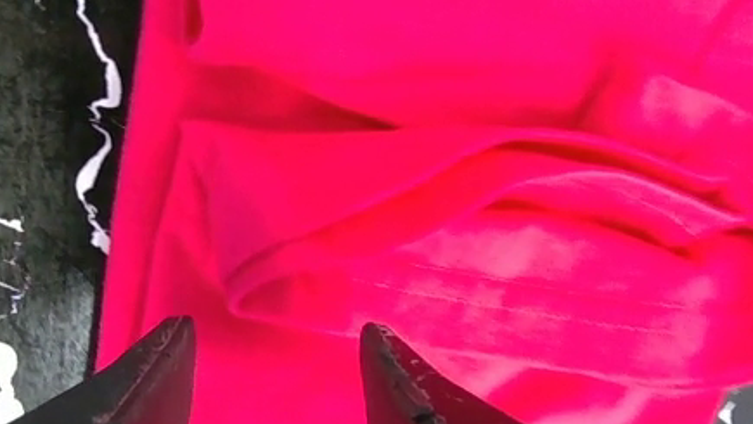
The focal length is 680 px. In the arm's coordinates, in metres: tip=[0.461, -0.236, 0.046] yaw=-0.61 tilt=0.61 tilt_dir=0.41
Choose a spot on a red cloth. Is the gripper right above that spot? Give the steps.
Red cloth: at (489, 94)
Spot straight below the gripper: (271, 331)
Offset right in the picture ≈ 0.056 m
Offset up in the picture ≈ 0.050 m
Picture right, in the arm's axes = (cos(yaw), sin(yaw)) = (cos(-0.61), sin(-0.61)) = (0.820, -0.573)
Picture up, in the arm's axes = (-sin(yaw), cos(yaw)) = (0.573, 0.820)
Move = offset right * picture right + offset up * picture up = 0.056 * (0.820, -0.573) + 0.050 * (0.573, 0.820) = (0.075, 0.009) m
New position = tip + move = (0.461, -0.236) + (0.075, 0.009) = (0.536, -0.227) m
Distance to move = sqrt(0.075^2 + 0.009^2) = 0.076 m
Lined up (within 0.02 m)? 0.076 >= 0.02, so no
